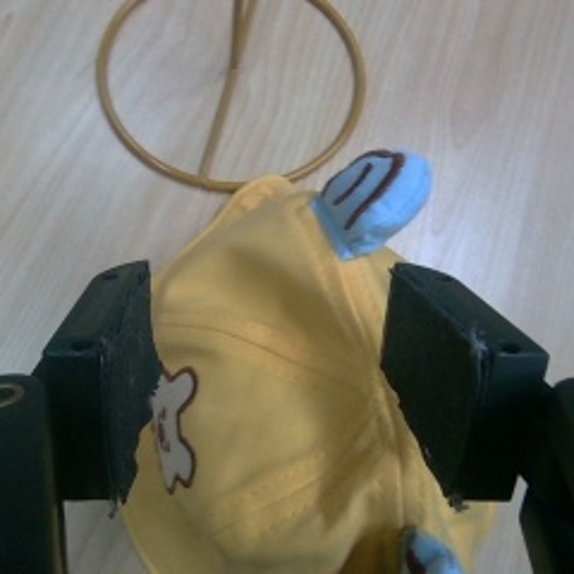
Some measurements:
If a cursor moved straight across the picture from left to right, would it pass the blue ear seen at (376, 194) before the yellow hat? no
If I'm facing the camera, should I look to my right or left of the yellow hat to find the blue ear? left
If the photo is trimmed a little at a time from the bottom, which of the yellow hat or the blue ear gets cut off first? the yellow hat
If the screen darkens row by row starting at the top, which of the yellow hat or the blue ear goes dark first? the blue ear
